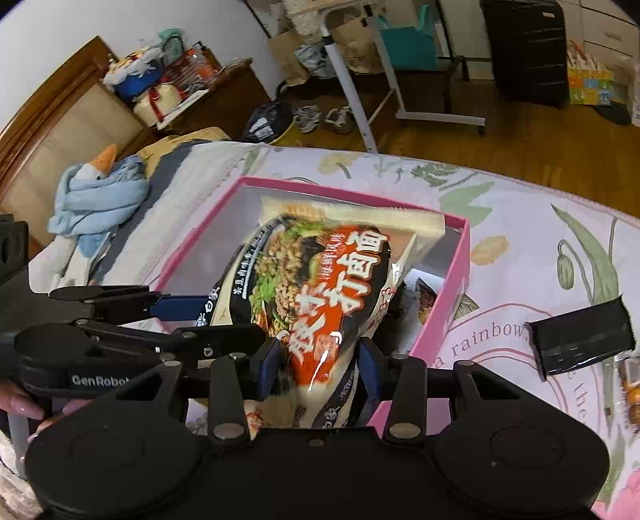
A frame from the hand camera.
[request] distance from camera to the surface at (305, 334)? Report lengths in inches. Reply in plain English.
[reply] In this image, the depth of the surface at (305, 334) is roughly 5.7in.
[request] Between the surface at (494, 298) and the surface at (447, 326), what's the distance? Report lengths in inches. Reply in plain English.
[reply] As the crow flies, the surface at (494, 298) to the surface at (447, 326) is 2.5in.
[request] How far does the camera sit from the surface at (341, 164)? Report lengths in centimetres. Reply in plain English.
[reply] The z-distance from the camera to the surface at (341, 164) is 46.3cm.
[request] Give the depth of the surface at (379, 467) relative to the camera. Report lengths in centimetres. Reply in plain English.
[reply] Looking through the camera, the surface at (379, 467) is about 4.7cm away.
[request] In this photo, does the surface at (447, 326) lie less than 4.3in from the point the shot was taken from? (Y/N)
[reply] N
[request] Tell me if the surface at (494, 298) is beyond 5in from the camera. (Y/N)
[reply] Y
